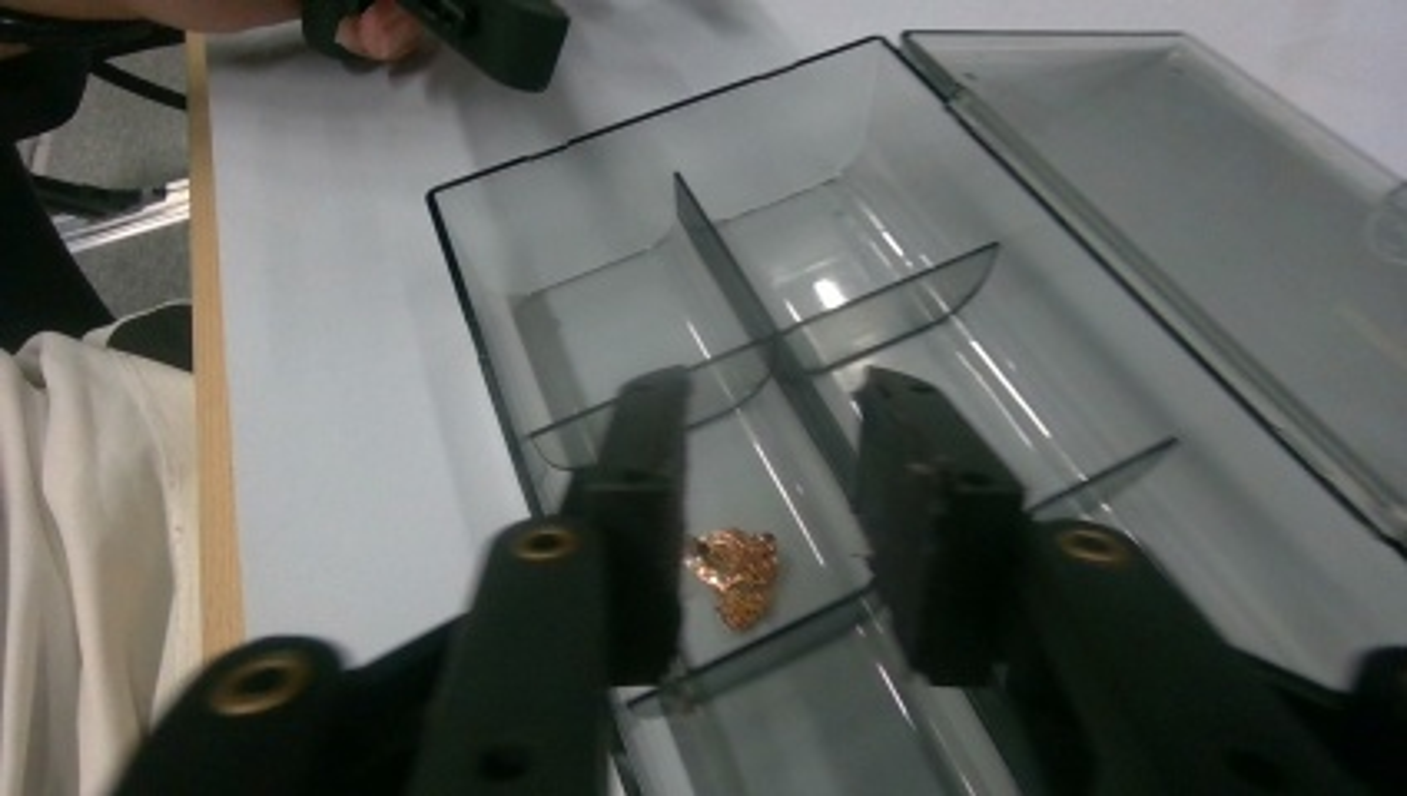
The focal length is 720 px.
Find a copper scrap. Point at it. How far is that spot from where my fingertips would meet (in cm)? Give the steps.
Where the fingertips would meet: pixel (758, 452), depth: about 11.2 cm
Copper scrap: pixel (738, 575), depth: about 15.6 cm
Ahead = object depth - fingertip depth = 15.6 - 11.2 = 4.4 cm
Right of the fingertips: about -0.1 cm
Down from the fingertips: about 3.0 cm
Distance = sqrt(ahead^2 + right^2 + down^2) = sqrt(4.4^2 + (-0.1)^2 + 3.0^2) = 5.3 cm
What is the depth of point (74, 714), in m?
0.182
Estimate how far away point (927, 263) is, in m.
0.198
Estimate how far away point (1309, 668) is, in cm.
14.2
